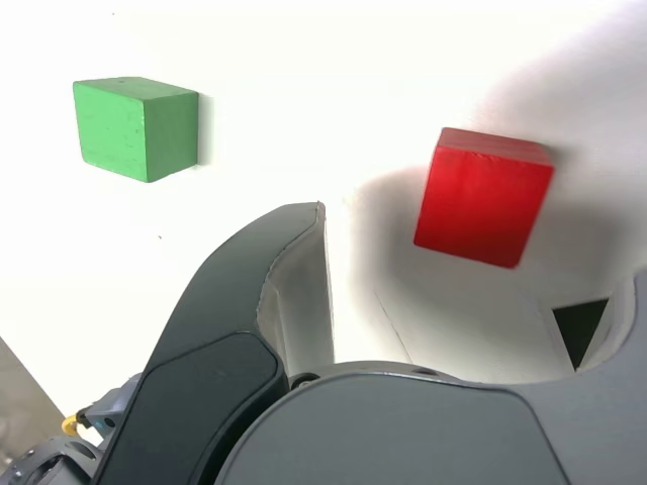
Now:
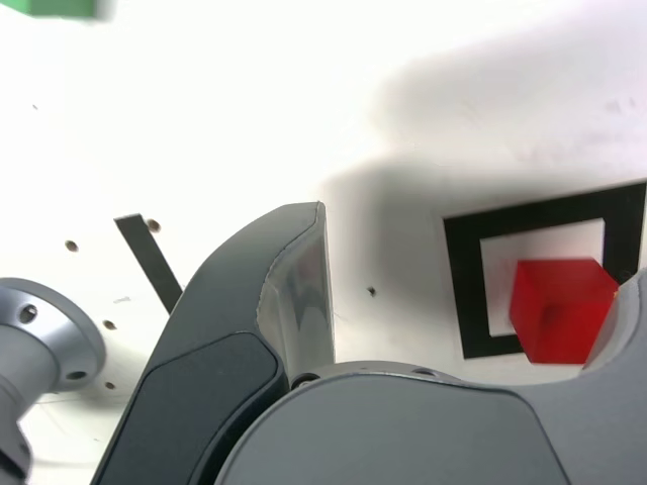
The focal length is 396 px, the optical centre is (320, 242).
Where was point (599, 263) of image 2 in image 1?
out of view
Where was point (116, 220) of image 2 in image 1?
hidden
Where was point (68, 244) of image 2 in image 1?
hidden
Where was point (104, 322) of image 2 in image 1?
hidden
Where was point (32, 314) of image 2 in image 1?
hidden
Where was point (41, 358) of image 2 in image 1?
hidden
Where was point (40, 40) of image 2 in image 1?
[160, 186]
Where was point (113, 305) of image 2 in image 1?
hidden
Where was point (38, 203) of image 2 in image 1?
[166, 311]
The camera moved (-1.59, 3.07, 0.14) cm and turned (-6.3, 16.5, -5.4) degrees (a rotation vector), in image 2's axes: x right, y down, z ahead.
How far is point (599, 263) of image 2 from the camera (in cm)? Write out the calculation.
Same point in image 1: out of view, so can't triangulate
Depth ≈ 21.5 cm
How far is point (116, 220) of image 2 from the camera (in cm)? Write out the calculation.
Same point in image 1: hidden, so can't triangulate
Depth ≈ 24.3 cm
